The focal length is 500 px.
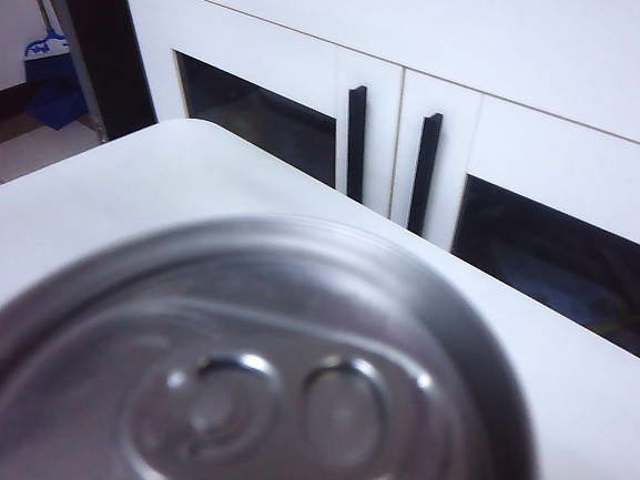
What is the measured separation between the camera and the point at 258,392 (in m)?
0.311

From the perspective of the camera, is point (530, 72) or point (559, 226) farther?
point (559, 226)

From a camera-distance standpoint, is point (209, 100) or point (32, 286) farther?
point (209, 100)

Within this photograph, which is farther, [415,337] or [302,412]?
[415,337]

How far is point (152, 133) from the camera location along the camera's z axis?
55.4 centimetres

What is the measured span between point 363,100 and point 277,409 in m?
0.272

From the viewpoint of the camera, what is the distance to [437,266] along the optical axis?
0.398 meters

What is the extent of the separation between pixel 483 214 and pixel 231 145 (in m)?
0.268

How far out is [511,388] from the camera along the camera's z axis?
315mm

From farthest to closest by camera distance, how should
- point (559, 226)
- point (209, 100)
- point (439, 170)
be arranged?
1. point (209, 100)
2. point (439, 170)
3. point (559, 226)

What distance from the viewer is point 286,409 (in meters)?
0.303

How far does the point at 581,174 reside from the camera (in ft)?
1.152

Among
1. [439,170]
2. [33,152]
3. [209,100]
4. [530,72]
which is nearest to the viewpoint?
[530,72]

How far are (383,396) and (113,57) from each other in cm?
166.3

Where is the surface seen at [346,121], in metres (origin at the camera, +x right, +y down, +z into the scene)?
(0.025, -0.113, 0.481)

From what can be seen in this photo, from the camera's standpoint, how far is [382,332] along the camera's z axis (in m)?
0.352

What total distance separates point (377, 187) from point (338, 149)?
0.056 meters

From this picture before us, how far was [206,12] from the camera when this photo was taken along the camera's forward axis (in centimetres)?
54.0

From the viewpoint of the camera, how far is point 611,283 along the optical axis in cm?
37.9

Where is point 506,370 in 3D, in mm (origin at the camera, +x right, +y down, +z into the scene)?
(121, 85, 324)

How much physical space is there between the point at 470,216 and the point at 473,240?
2.4cm

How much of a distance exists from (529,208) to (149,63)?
1.706ft

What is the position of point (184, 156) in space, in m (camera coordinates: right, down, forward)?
(-0.137, -0.085, 0.519)
